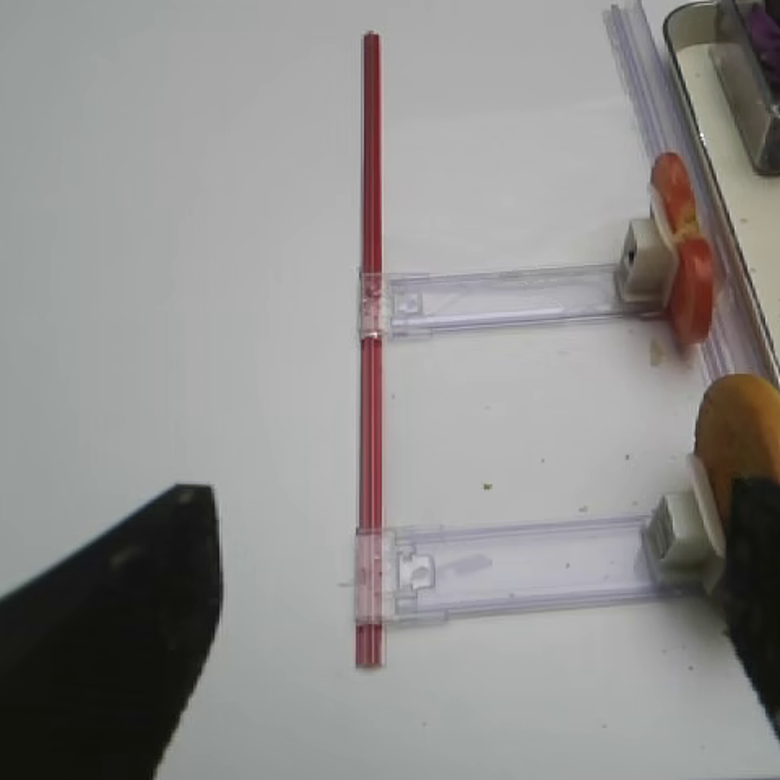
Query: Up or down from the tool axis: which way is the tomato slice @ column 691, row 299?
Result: down
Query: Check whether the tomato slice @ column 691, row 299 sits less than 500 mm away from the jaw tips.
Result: yes
